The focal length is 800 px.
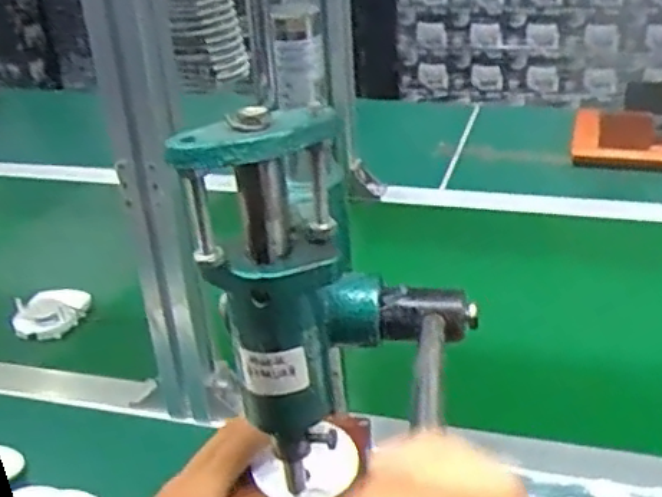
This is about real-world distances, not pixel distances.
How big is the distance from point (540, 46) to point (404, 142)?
990 millimetres

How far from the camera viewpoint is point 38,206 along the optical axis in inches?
44.01

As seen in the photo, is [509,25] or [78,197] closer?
[78,197]

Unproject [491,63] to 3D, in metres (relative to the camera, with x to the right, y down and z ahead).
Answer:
(0.418, -0.479, 2.071)

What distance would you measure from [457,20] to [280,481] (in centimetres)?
173.0

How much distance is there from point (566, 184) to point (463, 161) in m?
0.138

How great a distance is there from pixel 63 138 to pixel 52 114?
0.062 meters

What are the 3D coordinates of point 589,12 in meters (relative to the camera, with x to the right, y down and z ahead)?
(0.650, -0.594, 1.997)

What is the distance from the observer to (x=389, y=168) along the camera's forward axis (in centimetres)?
121.9

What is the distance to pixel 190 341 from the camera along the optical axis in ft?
2.121

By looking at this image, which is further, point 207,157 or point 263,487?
point 263,487

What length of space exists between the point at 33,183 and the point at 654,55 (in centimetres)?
159.4

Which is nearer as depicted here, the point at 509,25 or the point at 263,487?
the point at 263,487

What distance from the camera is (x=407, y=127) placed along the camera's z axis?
3.962ft

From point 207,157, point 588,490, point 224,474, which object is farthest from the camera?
point 588,490

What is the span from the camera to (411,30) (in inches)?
80.77

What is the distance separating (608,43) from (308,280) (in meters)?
1.894

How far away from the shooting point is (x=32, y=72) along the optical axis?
2.567 meters

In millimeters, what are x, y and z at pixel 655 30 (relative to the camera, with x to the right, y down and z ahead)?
(814, -546, 1989)

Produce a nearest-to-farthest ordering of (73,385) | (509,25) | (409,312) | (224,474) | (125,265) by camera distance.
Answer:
(409,312) → (224,474) → (73,385) → (125,265) → (509,25)

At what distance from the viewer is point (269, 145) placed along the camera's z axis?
0.334m

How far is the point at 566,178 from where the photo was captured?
1041 millimetres

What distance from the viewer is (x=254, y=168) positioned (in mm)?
337
